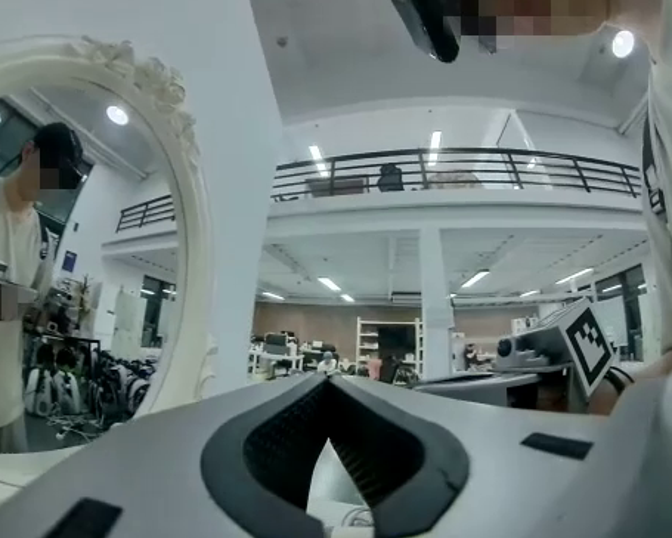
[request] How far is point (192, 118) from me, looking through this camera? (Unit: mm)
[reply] 321 mm
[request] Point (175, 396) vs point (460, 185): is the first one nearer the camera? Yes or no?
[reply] yes
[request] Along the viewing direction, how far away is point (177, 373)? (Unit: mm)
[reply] 335 mm
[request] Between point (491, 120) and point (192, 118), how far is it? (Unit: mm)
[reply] 5301 mm
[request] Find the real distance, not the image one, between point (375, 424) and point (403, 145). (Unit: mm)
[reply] 5093 mm
